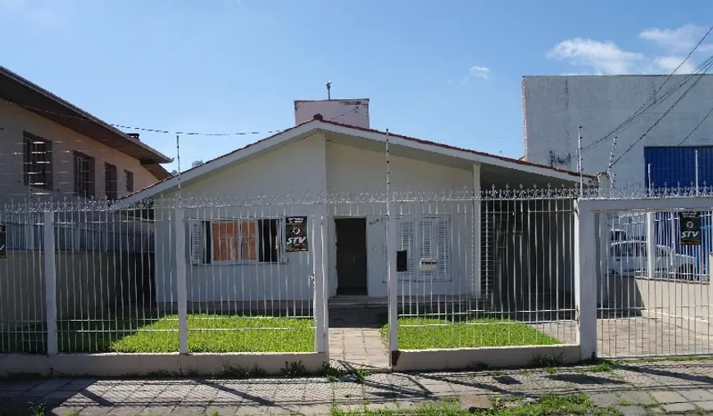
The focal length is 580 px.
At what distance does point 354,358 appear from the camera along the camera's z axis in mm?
7883

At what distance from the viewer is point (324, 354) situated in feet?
23.3

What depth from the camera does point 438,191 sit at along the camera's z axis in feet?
43.8

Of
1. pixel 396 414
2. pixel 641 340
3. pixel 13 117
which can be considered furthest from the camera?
pixel 13 117

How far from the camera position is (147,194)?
12.7 metres

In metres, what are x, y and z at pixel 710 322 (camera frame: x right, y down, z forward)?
(5.38, 1.74, 8.87)

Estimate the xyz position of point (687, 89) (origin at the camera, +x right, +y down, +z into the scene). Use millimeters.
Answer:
(14174, -5094, 25000)

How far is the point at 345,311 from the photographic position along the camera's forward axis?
40.8 ft

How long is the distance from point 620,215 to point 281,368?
24.5 feet

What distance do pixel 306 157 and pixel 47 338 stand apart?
7.17 metres

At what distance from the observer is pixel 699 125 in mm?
25016

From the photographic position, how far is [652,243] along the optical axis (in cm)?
1060

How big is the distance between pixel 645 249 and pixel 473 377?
5755 millimetres

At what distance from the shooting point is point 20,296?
8.48m

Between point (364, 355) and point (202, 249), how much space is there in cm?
618

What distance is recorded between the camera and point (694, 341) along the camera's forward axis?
8.11 metres

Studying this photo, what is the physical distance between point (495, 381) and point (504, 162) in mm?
6417

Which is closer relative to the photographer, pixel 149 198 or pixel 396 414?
pixel 396 414

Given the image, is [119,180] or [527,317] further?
[119,180]

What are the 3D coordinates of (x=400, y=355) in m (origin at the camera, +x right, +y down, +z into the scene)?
(0.54, 1.80, 7.13)

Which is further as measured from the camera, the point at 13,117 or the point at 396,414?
the point at 13,117

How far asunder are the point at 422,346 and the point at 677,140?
22296 millimetres

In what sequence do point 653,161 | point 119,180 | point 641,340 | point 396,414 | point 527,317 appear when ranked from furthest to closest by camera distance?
point 653,161 > point 119,180 > point 527,317 > point 641,340 > point 396,414
